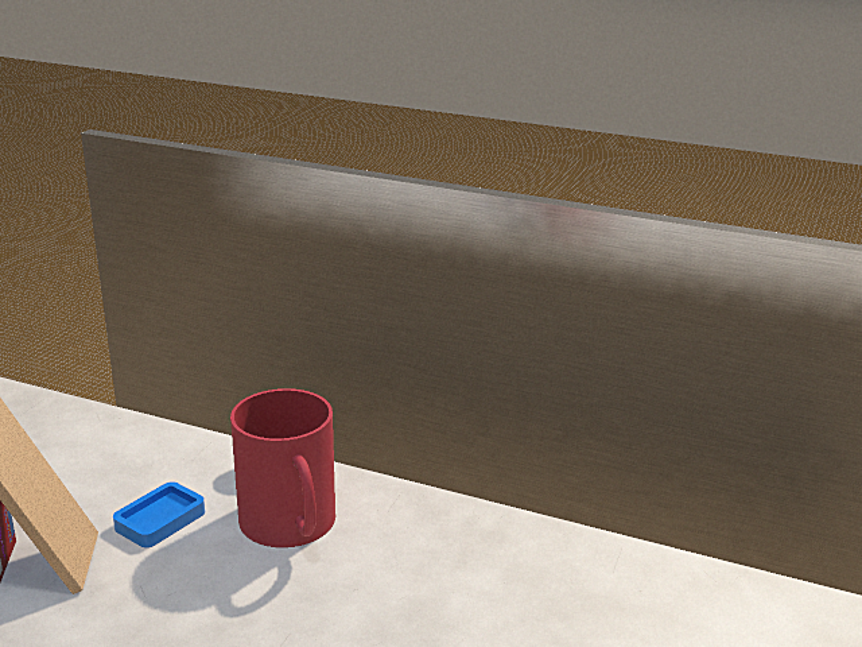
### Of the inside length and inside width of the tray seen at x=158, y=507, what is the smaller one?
0.038 metres.

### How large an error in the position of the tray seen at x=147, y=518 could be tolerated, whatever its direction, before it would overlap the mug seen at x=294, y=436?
0.033 metres.

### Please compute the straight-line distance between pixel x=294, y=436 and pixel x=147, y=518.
0.151 metres.

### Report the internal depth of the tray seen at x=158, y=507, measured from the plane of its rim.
0.008 metres.

